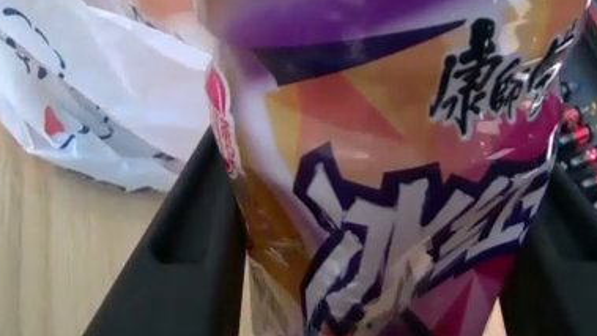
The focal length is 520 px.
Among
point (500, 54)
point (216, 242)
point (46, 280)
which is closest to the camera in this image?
point (500, 54)

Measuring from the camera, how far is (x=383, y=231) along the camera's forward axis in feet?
0.24

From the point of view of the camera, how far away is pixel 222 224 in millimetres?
86

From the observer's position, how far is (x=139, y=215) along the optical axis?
0.835 ft

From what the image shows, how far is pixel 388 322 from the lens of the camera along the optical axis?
86 millimetres

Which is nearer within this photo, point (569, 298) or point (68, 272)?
point (569, 298)

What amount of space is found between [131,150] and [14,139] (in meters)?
0.05

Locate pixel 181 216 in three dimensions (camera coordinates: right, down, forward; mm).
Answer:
(-19, 8, 88)

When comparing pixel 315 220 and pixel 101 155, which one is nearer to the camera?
pixel 315 220

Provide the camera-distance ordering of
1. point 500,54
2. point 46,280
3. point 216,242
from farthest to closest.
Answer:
point 46,280, point 216,242, point 500,54

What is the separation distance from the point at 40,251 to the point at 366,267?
0.521ft

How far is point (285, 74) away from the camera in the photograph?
6.5 cm

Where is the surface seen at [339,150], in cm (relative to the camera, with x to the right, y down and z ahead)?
(0.6, -0.2, 6.9)

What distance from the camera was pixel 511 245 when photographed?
82 mm

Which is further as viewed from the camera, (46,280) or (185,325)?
(46,280)

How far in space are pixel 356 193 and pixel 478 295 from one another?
3.2cm

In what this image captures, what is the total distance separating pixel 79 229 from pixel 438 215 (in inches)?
7.17

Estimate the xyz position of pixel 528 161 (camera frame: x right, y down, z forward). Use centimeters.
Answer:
(3.3, -0.1, 7.2)

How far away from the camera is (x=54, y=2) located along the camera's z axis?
181 mm

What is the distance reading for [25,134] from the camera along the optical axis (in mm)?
198

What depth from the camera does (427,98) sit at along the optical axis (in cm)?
6.4

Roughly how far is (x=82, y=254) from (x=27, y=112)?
60 mm
